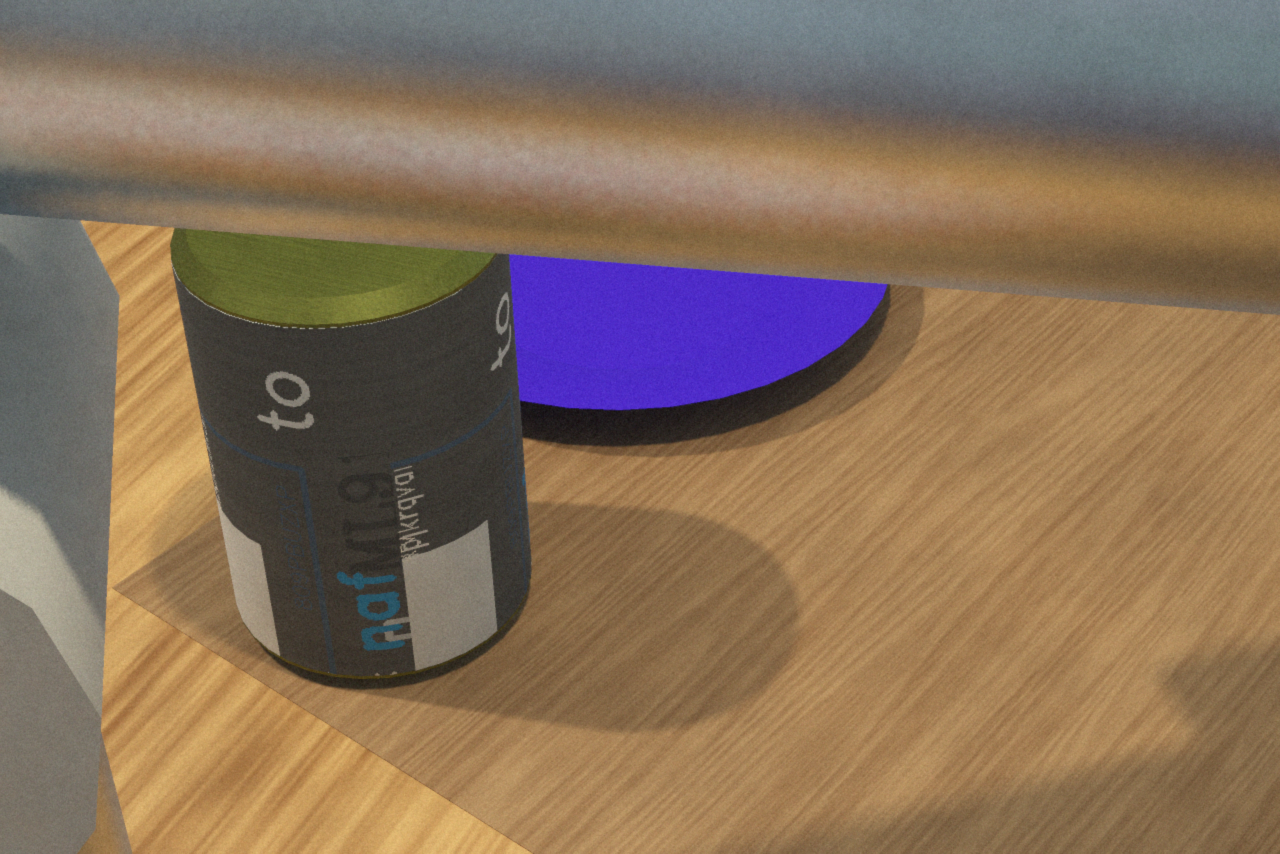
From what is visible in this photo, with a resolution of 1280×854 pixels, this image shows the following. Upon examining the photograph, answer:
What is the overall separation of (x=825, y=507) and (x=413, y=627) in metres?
0.121

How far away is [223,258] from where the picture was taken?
441 millimetres

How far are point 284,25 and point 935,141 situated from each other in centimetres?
8.4

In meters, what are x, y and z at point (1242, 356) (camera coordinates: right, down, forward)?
(0.173, -0.020, 0.591)

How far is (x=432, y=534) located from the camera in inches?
18.44

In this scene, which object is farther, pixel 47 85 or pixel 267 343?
pixel 267 343

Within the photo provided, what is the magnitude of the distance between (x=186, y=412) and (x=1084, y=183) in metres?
0.362

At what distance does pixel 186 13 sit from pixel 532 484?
13.12 inches

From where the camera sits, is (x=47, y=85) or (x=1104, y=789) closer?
(x=47, y=85)

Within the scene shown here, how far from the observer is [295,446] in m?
0.448

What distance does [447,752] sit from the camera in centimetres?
47.5

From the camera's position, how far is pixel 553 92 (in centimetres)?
24.3

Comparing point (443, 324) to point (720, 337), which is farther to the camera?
point (720, 337)

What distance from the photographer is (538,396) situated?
55.8 centimetres

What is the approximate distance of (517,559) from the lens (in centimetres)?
50.0

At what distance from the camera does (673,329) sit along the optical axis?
1.974ft

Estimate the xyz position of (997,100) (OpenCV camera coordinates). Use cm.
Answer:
(4.6, -4.2, 26.4)
